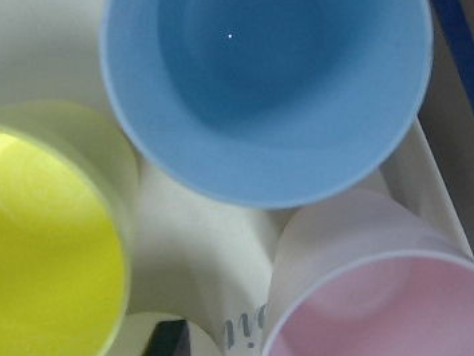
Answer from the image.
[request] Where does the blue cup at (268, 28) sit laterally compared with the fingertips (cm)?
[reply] 2.7 cm to the left to line up with the blue cup at (268, 28).
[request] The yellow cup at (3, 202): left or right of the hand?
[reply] Going by the photo, left.
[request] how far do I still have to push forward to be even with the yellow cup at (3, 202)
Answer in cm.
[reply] 5.6 cm forward.
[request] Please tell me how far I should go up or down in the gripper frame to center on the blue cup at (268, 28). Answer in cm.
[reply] The gripper's vertical error to the blue cup at (268, 28), expressed in its own frame, is 8.1 cm up.
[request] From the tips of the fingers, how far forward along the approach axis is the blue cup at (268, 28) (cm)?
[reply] 6.5 cm ahead.
